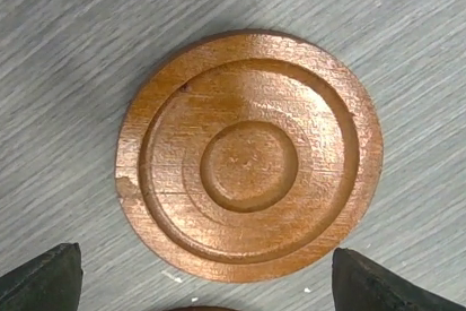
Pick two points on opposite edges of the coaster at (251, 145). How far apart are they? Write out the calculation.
Physical size ~ 10.7 cm
Edge pixels: (154, 250), (341, 63)
Size in the image = sqrt((341 - 154)**2 + (250 - 63)**2) = 264 px
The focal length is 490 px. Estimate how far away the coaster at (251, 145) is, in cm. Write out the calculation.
Depth = focal length * physical size / size in the image = 490 * 10.7 / 264 = 19.9 cm
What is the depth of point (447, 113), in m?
0.207
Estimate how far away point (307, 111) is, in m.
0.192
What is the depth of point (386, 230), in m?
0.231
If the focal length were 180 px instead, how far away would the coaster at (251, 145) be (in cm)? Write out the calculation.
Depth = focal length * physical size / size in the image = 180 * 10.7 / 264 = 7.3 cm
